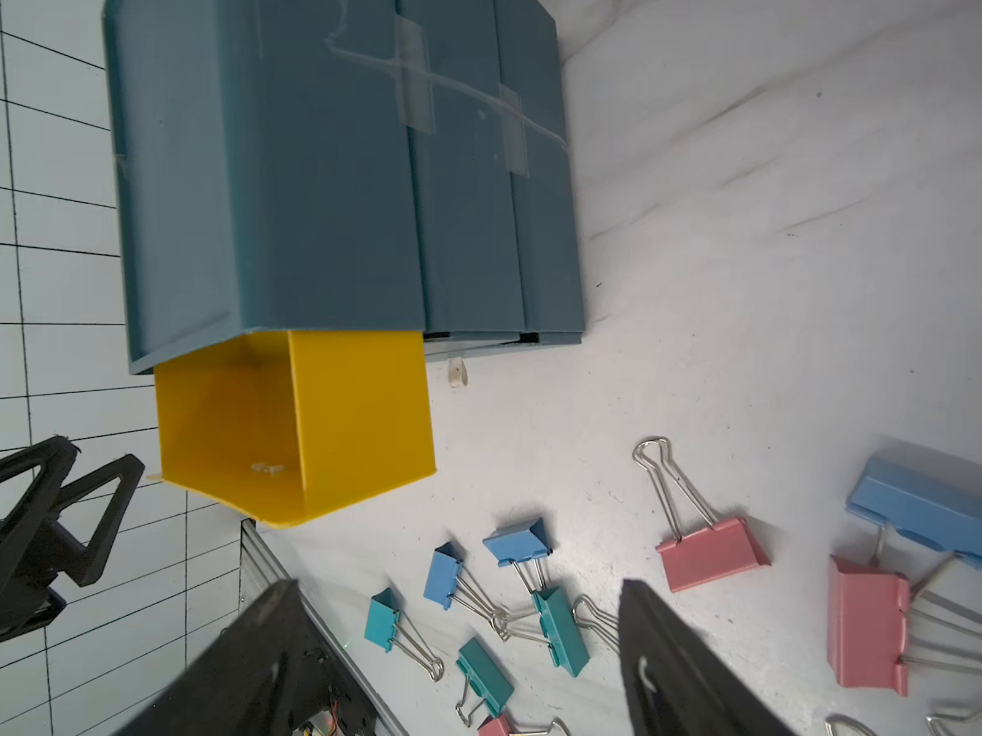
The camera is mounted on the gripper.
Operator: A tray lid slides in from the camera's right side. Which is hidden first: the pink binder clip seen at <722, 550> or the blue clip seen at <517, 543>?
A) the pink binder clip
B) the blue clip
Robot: A) the pink binder clip
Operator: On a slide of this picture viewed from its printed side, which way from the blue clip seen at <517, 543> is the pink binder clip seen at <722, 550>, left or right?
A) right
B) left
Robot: A) right
